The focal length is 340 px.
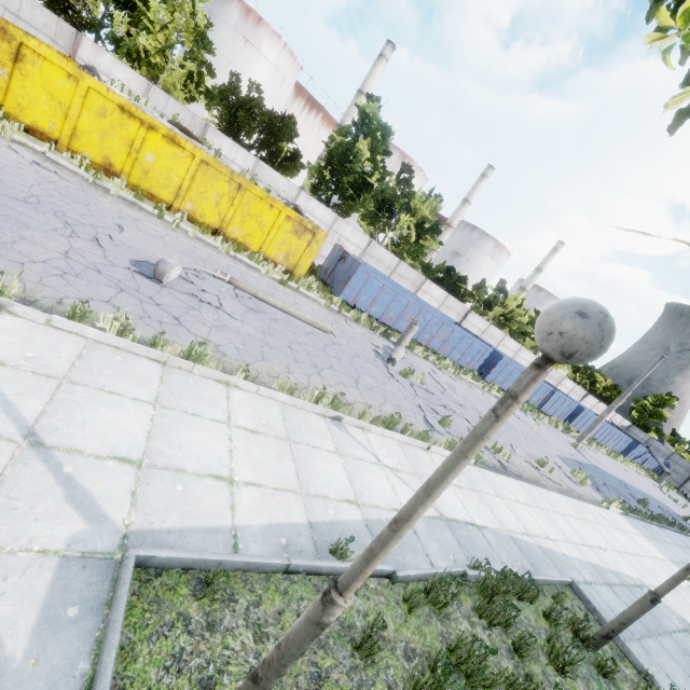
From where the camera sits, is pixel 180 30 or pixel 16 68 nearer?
pixel 16 68

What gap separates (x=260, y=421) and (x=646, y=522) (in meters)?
20.1

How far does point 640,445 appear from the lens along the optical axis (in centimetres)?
3722

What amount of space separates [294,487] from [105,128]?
1379cm

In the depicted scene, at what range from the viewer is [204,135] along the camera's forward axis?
727 inches

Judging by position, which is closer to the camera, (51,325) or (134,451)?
(134,451)

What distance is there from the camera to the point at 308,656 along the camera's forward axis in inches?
118

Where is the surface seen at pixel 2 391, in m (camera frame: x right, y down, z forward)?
(-3.39, 0.46, 3.42)

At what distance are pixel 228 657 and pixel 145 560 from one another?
3.25ft

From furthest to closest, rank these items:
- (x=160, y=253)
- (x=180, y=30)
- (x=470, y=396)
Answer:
1. (x=180, y=30)
2. (x=470, y=396)
3. (x=160, y=253)

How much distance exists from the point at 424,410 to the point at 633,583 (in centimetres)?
664

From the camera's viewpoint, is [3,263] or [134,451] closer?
[134,451]

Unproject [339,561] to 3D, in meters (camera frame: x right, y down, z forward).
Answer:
(-0.07, 2.42, 3.87)

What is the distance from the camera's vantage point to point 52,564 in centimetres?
253

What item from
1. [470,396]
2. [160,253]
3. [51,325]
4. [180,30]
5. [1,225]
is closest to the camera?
[51,325]

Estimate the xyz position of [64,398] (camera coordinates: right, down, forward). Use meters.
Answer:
(-3.06, 0.58, 3.76)

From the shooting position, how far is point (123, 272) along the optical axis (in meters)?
7.02

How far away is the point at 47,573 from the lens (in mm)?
2477

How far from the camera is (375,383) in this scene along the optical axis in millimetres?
10375

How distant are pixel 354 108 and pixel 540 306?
57.2m

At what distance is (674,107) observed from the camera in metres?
2.08

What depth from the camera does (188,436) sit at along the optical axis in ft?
14.2

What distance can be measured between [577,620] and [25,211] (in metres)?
12.2
